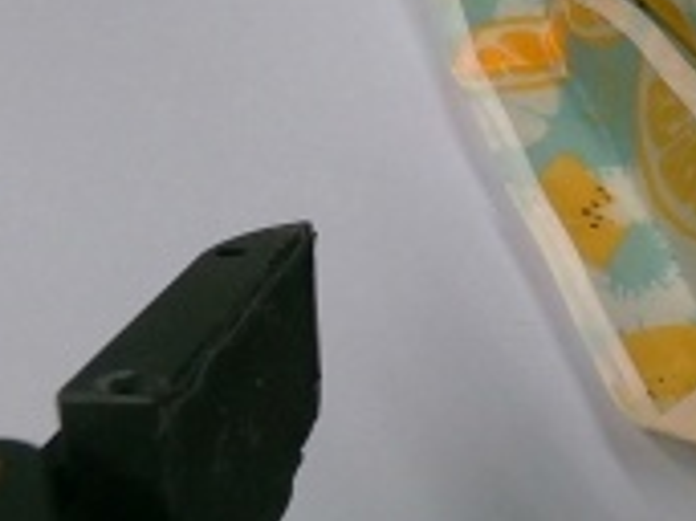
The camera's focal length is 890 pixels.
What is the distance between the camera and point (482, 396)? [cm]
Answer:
about 17 cm
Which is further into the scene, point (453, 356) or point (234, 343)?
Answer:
point (453, 356)
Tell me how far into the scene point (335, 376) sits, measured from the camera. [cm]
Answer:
about 18 cm
